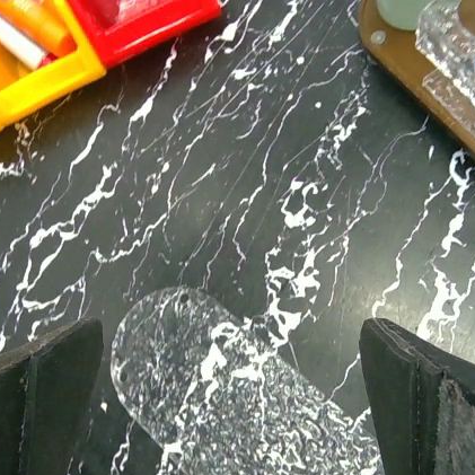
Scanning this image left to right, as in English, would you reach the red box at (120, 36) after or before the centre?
before
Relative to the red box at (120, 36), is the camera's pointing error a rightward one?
yes
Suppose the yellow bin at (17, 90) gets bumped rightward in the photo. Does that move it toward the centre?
yes
